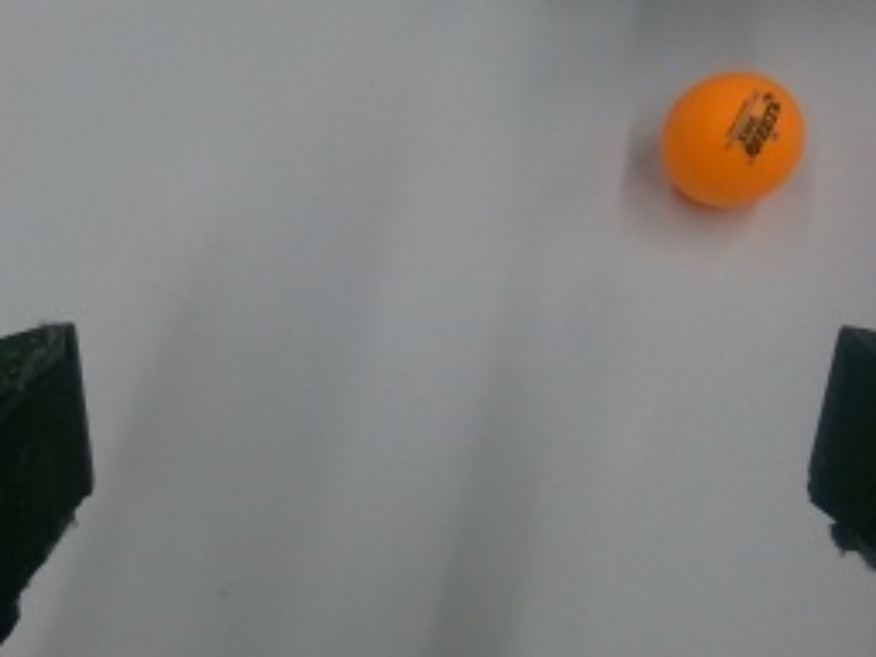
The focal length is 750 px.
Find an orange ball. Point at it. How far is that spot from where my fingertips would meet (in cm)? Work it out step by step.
Where the fingertips would meet: pixel (446, 350), depth ≈ 11.4 cm
Orange ball: pixel (733, 138), depth ≈ 20.9 cm
Forward = object depth - fingertip depth = 20.9 - 11.4 = 9.5 cm
Right of the fingertips ≈ 8.9 cm
Down from the fingertips ≈ -5.3 cm
Distance = sqrt(forward^2 + right^2 + down^2) = sqrt(9.5^2 + 8.9^2 + (-5.3)^2) = 14.1 cm
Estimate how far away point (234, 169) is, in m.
0.283
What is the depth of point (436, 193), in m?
0.262
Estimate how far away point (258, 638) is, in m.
0.210
